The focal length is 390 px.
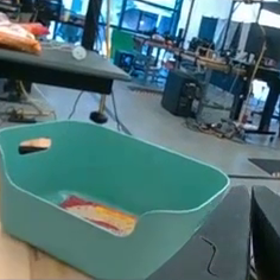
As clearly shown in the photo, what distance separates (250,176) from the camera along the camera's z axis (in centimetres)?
329.9

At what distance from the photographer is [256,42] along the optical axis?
441.4 cm

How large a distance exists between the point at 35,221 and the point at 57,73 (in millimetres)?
590

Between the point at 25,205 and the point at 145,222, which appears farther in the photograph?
the point at 25,205

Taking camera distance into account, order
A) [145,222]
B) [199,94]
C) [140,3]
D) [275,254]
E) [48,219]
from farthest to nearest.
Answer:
[140,3], [199,94], [48,219], [145,222], [275,254]

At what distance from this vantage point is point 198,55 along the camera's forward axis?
489.1cm

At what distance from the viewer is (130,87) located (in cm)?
549.4

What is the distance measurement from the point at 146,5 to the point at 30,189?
16.357 feet

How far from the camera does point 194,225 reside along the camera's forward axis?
42.3cm

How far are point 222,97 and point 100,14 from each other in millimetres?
3672

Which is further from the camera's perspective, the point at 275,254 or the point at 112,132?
the point at 112,132

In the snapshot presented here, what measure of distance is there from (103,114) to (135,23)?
13.756ft

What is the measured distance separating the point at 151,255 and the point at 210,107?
451.8 centimetres

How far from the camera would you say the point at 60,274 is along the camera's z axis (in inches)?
18.11

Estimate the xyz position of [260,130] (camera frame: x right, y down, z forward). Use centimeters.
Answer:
(148.3, -10.9, 456.4)

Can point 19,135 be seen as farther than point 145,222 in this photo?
Yes

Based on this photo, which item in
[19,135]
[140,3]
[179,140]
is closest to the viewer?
[19,135]

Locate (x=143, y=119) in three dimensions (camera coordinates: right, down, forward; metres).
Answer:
(0.053, -0.234, 4.390)

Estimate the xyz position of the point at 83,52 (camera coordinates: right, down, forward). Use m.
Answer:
(-0.155, -0.251, 1.151)

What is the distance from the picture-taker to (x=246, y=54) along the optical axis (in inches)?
176.74

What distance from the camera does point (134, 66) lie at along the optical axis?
17.424 feet

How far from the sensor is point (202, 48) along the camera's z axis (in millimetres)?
4945

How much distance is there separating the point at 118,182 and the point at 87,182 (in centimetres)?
5.3
